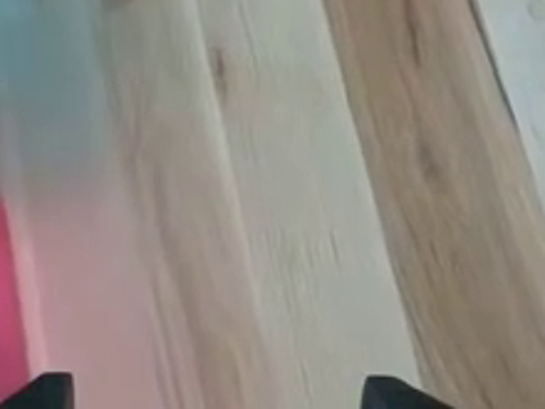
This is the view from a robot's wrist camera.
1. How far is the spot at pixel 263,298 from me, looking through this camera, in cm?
Approximately 26.1cm
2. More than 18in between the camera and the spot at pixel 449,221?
No
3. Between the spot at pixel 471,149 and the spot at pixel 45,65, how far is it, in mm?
Approximately 173mm
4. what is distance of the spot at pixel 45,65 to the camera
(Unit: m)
Approximately 0.323m
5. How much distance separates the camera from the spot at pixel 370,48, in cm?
Approximately 26.4cm
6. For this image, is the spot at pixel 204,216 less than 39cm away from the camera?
Yes
